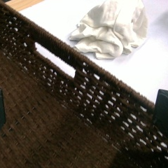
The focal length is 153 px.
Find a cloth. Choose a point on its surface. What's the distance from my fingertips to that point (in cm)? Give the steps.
Where the fingertips would meet: pixel (78, 94), depth ~ 11.4 cm
Cloth: pixel (113, 28), depth ~ 29.3 cm
Ahead = object depth - fingertip depth = 29.3 - 11.4 = 17.9 cm
Right of the fingertips ~ 8.3 cm
Down from the fingertips ~ -11.5 cm
Total distance = sqrt(ahead**2 + right**2 + down**2) = sqrt(17.9**2 + 8.3**2 + (-11.5)**2) = 22.8 cm
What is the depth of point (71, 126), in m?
0.237
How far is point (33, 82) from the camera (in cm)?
27.9
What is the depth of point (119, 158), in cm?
21.6
